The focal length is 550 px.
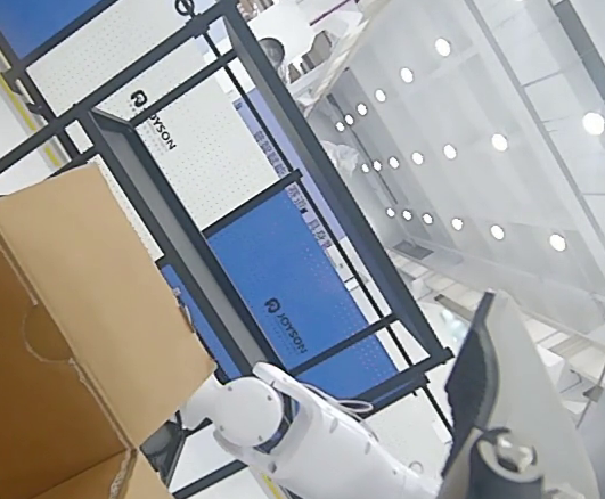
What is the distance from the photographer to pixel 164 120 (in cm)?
298.5

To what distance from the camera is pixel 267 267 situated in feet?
10.400

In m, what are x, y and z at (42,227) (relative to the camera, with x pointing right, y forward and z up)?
(-0.211, 0.421, 0.019)

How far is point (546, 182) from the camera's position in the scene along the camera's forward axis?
692.0 cm

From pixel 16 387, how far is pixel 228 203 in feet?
8.797

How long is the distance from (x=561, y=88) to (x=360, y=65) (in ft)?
7.279

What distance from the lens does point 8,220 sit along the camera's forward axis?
399mm

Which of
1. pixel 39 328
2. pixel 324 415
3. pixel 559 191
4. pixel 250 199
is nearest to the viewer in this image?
pixel 39 328

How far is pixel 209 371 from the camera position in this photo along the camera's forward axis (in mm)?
514

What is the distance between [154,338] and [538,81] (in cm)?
667.7

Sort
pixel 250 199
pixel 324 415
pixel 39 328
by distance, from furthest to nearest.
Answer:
pixel 250 199, pixel 324 415, pixel 39 328

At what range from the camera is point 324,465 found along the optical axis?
22.95 inches

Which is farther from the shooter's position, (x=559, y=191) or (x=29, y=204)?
(x=559, y=191)

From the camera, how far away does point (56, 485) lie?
1.358ft

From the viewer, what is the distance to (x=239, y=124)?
299.5 centimetres

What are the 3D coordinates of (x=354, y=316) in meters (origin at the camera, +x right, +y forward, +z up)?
(0.301, 3.271, -0.391)

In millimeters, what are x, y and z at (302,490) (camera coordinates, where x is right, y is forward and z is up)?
(1, 590, -263)

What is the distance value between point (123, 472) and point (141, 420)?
61mm

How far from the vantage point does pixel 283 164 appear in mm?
3117

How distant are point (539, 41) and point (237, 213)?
4504 mm

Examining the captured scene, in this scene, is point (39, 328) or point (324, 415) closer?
point (39, 328)

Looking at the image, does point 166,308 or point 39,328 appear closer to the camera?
point 39,328

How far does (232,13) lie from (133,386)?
2.514 ft
